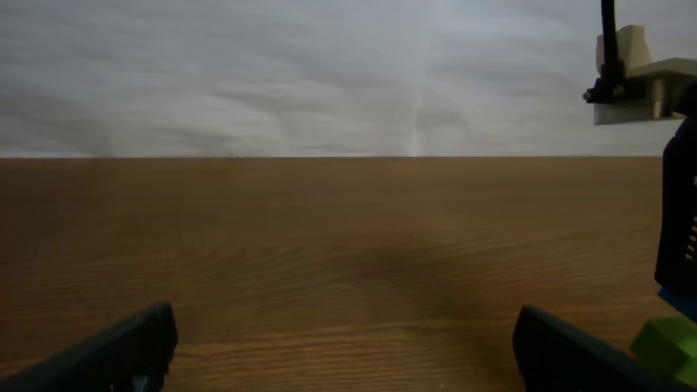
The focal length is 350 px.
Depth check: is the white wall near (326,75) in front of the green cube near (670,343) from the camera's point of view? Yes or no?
No
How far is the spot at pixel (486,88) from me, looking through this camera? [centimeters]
Somewhere near 64.5 centimeters.
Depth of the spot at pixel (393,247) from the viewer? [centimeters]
Close to 42.6 centimeters.
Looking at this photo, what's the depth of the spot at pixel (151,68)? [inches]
21.2 inches from the camera.
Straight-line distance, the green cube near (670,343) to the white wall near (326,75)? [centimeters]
Around 52.6 centimeters, point to point.
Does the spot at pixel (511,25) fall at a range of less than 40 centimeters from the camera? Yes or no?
No
